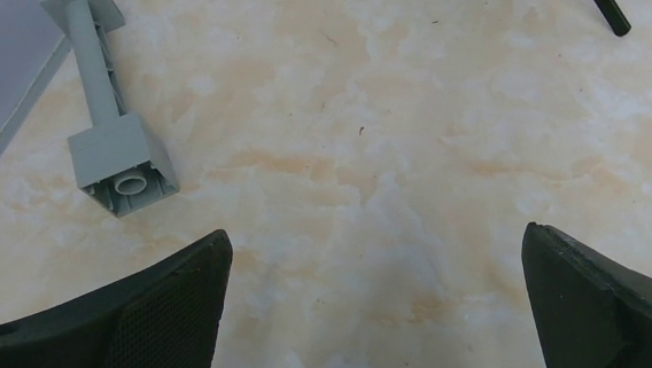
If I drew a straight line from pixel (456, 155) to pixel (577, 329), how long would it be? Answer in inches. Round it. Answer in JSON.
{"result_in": 5}

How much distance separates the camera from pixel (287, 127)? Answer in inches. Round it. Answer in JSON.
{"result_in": 10}

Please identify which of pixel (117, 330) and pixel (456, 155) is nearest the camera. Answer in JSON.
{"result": "pixel (117, 330)"}

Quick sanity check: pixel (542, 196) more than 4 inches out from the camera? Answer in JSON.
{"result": true}

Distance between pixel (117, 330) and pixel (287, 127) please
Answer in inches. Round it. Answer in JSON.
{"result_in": 7}

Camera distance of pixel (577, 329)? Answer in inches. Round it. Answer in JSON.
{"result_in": 4}

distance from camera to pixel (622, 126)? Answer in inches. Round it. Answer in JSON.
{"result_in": 9}

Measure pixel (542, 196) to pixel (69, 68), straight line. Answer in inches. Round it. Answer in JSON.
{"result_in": 10}

